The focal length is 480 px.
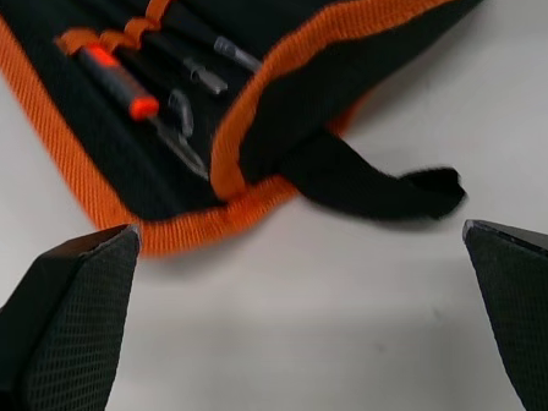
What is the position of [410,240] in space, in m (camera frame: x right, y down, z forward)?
(0.037, 0.009, 0.134)

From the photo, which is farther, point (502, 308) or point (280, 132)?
point (280, 132)

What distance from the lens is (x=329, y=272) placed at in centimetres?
14.0

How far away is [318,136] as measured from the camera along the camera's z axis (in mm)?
145

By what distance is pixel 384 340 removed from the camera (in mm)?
123

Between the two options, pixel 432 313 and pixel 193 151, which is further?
pixel 193 151

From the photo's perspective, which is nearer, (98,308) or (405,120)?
(98,308)

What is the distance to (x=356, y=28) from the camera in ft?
0.366

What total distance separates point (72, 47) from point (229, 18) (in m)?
0.057

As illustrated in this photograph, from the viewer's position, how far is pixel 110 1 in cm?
19.6

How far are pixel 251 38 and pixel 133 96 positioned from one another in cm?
4.9

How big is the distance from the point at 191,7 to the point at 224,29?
2.2 centimetres

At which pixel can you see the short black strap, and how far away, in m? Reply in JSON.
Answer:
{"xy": [390, 188], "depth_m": 0.135}

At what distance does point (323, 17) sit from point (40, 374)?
0.294ft

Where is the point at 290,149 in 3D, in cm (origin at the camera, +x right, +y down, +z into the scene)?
(0.5, -1.7, 14.3)

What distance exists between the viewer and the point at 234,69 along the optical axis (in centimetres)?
16.8

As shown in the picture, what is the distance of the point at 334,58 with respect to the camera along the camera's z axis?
0.387 ft

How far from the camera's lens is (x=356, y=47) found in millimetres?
117
